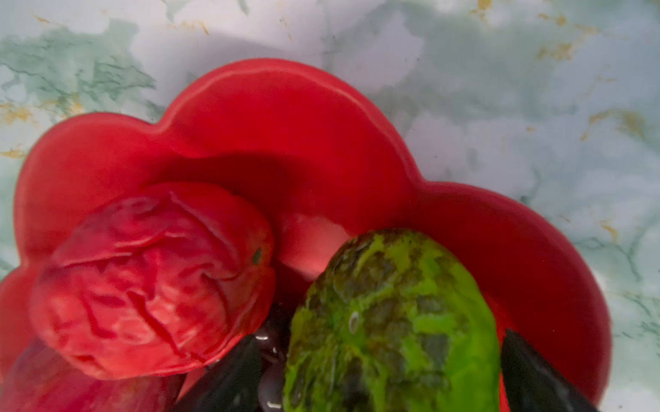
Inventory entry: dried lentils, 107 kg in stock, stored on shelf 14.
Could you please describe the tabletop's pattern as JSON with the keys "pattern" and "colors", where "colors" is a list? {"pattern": "marbled", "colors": ["white", "green", "gold"]}
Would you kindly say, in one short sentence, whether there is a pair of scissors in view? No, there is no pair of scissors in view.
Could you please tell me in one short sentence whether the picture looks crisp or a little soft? The picture looks a little soft and blurry.
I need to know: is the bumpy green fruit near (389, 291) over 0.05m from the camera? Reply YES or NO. YES.
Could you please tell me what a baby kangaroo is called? A joey
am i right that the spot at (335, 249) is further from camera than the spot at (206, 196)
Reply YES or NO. YES.
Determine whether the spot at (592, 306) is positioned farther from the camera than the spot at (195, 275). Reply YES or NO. NO.
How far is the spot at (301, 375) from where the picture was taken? Roughly 0.089m from the viewpoint.
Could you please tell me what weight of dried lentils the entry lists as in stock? 107 kg
